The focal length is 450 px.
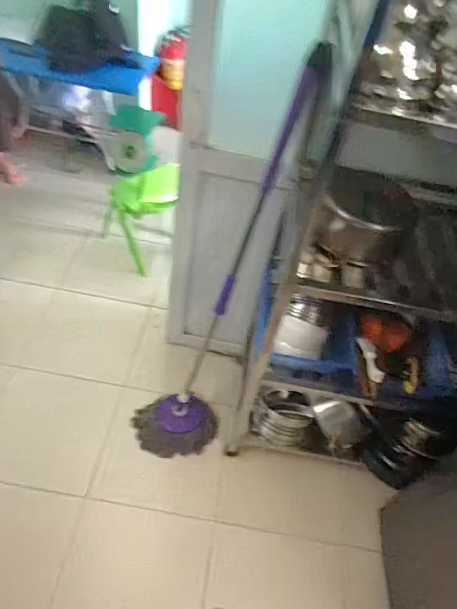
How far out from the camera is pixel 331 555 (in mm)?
1304

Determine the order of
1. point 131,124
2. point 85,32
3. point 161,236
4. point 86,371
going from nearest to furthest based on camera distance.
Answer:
1. point 86,371
2. point 161,236
3. point 85,32
4. point 131,124

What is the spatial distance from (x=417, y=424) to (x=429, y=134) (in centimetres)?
78.9

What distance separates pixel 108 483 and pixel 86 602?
306mm

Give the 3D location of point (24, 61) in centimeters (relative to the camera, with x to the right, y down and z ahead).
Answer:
(-100.5, -119.7, 220.9)

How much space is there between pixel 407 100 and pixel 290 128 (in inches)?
16.98

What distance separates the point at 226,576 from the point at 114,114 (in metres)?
2.302

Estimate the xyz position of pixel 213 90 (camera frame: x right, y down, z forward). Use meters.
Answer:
(-0.036, -0.510, 1.071)

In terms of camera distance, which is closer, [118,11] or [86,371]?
[86,371]

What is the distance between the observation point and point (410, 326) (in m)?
1.205

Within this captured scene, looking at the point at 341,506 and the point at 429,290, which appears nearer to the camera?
the point at 429,290

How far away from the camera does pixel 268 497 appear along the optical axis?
1.410m

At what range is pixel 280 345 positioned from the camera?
1.235 meters

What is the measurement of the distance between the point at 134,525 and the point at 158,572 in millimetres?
144

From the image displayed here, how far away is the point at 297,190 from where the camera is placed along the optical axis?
112.0cm

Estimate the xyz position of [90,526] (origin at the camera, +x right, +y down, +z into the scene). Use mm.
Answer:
(-405, 649, 1314)

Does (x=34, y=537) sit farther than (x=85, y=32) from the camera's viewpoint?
No

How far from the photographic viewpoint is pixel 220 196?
125.8 centimetres

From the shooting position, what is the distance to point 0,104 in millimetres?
2311

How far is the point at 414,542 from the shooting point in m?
1.292

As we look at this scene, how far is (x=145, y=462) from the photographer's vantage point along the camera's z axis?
4.701 feet

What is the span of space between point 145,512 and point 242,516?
29.2 centimetres

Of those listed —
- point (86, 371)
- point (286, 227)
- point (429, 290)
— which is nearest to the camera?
point (429, 290)
